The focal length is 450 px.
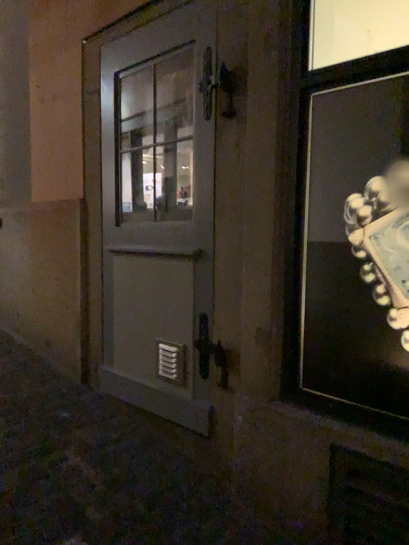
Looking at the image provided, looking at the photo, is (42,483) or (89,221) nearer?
(42,483)

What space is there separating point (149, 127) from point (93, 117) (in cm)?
43

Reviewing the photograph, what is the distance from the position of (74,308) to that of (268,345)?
145 centimetres

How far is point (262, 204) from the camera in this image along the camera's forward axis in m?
1.73

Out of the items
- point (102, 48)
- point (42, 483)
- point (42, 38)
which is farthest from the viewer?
point (42, 38)

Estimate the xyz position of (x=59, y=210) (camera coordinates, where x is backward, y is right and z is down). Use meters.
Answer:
(-2.86, -0.91, -0.35)

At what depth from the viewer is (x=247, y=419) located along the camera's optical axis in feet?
5.88

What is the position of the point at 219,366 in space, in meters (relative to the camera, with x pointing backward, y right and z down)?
(-1.97, 0.07, 0.43)

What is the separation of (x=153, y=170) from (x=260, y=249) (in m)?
0.83

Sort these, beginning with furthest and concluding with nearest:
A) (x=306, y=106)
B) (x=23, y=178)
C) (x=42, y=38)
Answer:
(x=23, y=178), (x=42, y=38), (x=306, y=106)

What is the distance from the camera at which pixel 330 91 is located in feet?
5.31

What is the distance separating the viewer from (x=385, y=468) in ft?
4.59

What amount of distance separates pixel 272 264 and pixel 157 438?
1082 mm

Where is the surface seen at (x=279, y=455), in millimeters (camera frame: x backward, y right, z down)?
(-1688, 281, 704)

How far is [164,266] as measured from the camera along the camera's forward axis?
7.13ft

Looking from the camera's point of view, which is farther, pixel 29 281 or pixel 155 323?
pixel 29 281

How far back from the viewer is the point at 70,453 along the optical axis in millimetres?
2018

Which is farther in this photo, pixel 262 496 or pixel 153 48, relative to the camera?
pixel 153 48

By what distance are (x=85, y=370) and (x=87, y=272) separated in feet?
1.92

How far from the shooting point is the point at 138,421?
7.62 ft

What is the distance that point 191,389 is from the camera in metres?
2.09

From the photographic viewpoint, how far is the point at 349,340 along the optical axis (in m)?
4.22

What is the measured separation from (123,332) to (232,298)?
799 mm
